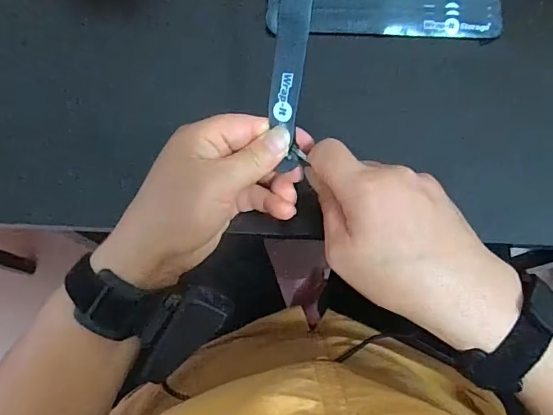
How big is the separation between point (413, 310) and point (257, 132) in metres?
0.15

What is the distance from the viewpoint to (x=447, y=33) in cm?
37.9

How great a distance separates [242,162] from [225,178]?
1.5 cm

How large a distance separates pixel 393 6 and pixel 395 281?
0.26 meters

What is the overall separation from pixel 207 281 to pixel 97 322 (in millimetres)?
236

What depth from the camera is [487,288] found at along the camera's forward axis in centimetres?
24.4

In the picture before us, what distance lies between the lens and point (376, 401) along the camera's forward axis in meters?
0.26

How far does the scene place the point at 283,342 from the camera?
1.257ft

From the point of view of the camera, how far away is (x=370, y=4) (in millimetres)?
385

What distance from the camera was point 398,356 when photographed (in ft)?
1.19

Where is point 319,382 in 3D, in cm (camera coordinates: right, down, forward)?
(2.6, 10.6, 27.9)

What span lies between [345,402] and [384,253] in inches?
3.49

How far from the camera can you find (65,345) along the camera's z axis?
0.29 metres

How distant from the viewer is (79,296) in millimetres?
274

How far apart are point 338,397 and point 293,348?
11.0 cm

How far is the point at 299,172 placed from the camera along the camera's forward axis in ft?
1.00

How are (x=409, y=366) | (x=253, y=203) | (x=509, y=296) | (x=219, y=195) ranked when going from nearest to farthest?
(x=509, y=296)
(x=219, y=195)
(x=253, y=203)
(x=409, y=366)

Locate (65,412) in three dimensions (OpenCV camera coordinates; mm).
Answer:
(-129, 125, 285)

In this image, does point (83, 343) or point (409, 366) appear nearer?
point (83, 343)

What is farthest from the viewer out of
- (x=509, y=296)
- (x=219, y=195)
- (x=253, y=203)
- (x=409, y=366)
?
(x=409, y=366)

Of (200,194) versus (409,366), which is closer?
(200,194)

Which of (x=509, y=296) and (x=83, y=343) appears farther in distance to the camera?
(x=83, y=343)

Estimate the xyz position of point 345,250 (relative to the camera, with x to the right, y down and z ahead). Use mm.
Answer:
(39, 24, 258)
